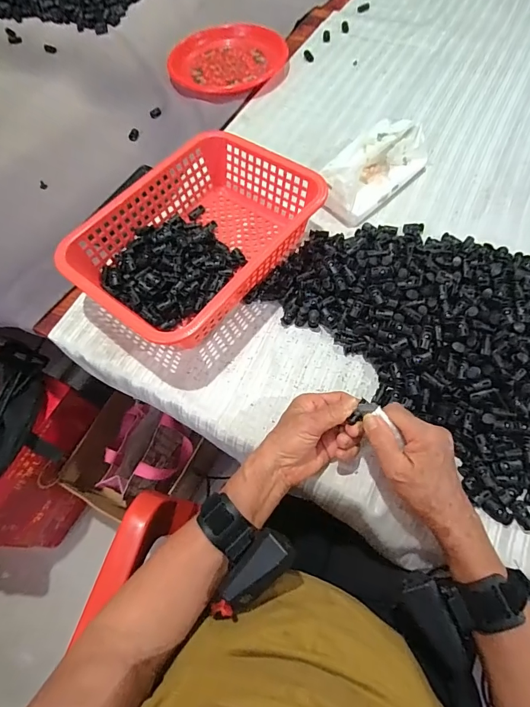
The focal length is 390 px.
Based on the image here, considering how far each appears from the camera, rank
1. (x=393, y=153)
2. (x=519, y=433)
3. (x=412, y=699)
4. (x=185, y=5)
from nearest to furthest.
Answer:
(x=412, y=699)
(x=519, y=433)
(x=393, y=153)
(x=185, y=5)

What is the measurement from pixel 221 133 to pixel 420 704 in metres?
0.650

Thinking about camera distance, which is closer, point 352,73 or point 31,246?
point 31,246

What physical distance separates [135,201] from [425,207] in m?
0.400

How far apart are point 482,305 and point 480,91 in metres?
0.469

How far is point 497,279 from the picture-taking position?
1.488ft

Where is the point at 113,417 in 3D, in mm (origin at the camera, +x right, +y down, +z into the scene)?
(-320, 135, 822)

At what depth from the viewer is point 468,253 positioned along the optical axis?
487 millimetres

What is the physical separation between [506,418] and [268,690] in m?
0.317

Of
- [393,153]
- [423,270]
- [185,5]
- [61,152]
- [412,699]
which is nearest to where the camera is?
[412,699]

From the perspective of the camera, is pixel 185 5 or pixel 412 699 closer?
pixel 412 699

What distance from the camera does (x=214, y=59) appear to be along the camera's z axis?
738mm

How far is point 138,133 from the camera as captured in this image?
665mm

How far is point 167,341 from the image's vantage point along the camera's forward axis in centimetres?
41.0

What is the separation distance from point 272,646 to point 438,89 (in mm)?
831

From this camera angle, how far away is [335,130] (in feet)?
2.114

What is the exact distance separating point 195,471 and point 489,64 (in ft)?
2.999

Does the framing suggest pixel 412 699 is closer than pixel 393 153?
Yes

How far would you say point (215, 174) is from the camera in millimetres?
570

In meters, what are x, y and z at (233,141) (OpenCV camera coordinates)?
(-0.043, -0.289, 0.531)

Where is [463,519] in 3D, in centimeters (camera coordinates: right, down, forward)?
(16.9, 14.2, 33.1)

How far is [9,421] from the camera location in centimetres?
64.8

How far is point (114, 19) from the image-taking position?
0.832 meters
